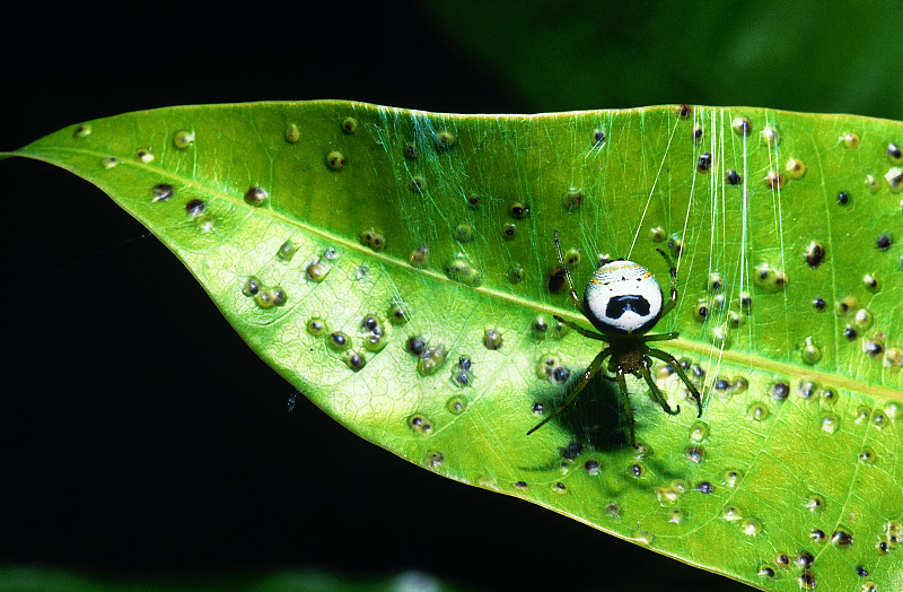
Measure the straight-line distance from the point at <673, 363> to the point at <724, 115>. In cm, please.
2.0 cm
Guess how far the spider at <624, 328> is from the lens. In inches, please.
2.9 in
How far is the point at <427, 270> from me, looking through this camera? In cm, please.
7.2 cm
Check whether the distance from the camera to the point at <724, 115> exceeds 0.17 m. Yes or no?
no
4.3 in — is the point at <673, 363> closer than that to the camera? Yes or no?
yes
